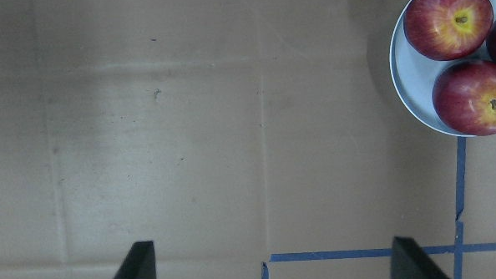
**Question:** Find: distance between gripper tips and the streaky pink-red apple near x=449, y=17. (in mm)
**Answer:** 309 mm

